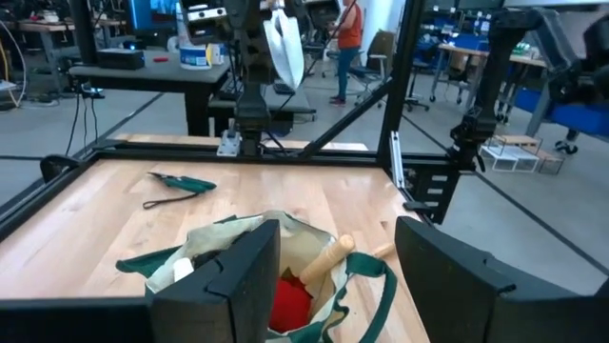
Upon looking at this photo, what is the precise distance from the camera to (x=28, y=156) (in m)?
2.70

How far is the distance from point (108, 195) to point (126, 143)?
0.26 m

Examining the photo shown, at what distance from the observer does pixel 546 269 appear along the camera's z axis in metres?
1.83

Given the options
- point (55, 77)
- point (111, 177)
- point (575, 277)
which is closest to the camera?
point (111, 177)

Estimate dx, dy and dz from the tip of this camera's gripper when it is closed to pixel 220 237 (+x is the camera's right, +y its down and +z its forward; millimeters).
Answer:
(-103, 48, 220)

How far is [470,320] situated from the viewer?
0.07 metres

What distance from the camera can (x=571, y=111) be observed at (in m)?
3.22

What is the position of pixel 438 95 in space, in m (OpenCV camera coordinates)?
(2.424, -1.458, 5.672)

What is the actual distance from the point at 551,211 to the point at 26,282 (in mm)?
3132

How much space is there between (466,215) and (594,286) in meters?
0.79

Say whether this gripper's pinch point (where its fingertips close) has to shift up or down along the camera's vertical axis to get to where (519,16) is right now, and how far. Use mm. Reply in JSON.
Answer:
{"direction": "up", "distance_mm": 361}

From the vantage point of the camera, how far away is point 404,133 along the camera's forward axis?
3.79 m

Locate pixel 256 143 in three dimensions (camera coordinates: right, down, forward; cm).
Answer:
(-13.3, -8.2, 80.6)

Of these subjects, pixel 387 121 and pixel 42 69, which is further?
pixel 42 69

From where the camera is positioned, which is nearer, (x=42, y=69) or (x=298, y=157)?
(x=298, y=157)

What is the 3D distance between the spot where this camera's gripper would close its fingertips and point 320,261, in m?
0.22

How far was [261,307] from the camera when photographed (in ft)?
0.26

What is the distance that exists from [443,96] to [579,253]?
4194 mm

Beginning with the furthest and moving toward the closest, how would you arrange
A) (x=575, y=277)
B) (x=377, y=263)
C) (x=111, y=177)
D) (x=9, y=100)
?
(x=9, y=100) > (x=575, y=277) > (x=111, y=177) > (x=377, y=263)

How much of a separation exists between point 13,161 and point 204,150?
9.463ft

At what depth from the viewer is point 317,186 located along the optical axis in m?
0.73

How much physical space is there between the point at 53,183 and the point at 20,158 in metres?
2.88

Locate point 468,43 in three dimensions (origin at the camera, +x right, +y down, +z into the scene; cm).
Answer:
(257.1, -208.8, 485.8)

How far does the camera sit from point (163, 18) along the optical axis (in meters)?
1.09

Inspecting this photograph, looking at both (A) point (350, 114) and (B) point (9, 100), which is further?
(B) point (9, 100)

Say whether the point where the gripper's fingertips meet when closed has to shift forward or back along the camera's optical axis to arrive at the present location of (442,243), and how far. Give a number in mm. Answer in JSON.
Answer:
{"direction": "back", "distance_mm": 29}

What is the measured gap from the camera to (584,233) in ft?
7.24
